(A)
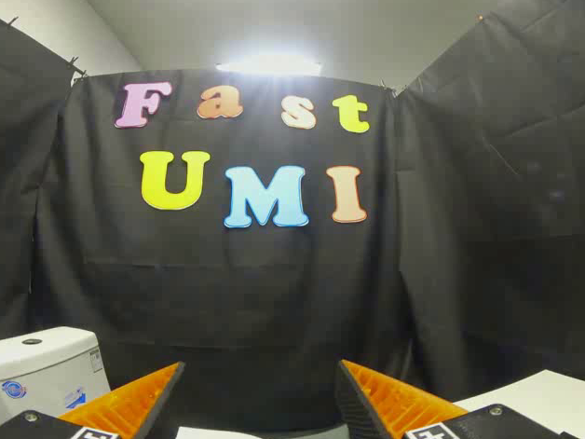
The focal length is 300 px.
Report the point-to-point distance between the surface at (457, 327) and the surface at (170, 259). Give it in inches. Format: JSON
{"result_in": 44.4}
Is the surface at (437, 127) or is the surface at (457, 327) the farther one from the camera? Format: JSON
{"result": "surface at (437, 127)"}
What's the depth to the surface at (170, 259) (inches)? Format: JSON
{"result_in": 45.8}
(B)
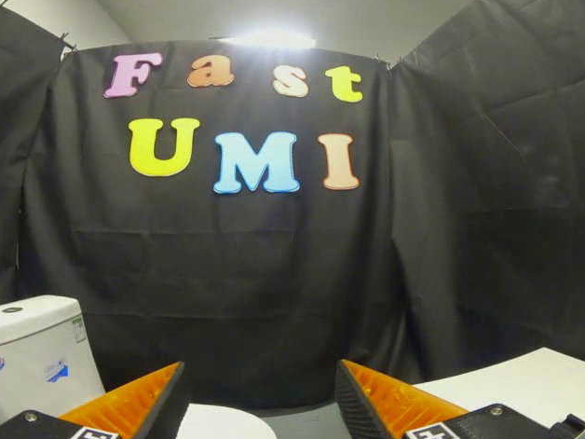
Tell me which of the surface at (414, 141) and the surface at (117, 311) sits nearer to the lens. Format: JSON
{"result": "surface at (117, 311)"}
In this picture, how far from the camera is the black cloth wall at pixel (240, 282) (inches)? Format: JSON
{"result_in": 44.6}
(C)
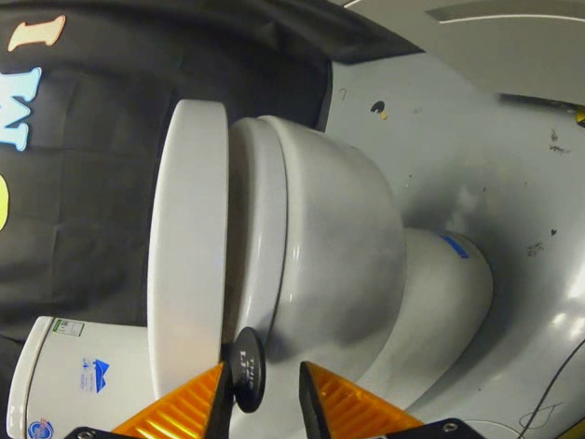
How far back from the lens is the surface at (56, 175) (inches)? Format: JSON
{"result_in": 32.2}
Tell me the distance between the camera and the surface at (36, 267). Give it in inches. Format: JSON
{"result_in": 33.9}
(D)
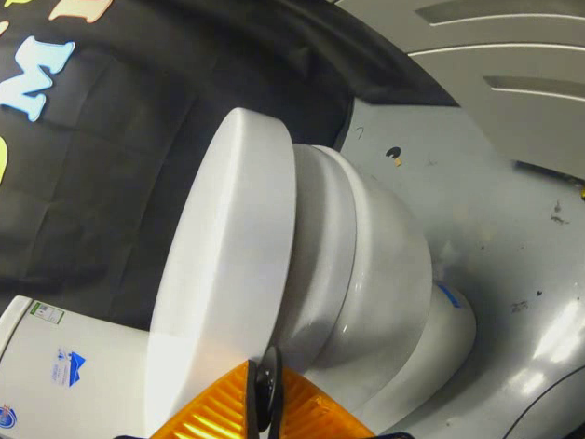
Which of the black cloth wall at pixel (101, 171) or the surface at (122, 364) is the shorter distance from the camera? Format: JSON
{"result": "surface at (122, 364)"}
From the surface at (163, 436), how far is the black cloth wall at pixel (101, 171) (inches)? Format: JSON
{"result_in": 39.7}
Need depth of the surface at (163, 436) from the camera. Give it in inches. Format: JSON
{"result_in": 2.7}
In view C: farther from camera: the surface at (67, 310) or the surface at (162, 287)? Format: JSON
{"result": "surface at (67, 310)"}
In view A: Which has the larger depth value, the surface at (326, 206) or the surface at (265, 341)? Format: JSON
{"result": "surface at (326, 206)"}
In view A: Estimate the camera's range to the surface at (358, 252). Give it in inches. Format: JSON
{"result_in": 50.2}
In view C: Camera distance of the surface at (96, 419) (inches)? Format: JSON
{"result_in": 9.7}
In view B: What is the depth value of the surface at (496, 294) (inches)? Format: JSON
{"result_in": 28.5}
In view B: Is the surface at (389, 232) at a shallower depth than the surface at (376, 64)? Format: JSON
{"result": true}
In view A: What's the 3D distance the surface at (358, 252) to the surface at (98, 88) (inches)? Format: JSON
{"result_in": 68.3}
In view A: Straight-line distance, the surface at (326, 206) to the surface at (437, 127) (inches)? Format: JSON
{"result_in": 25.8}
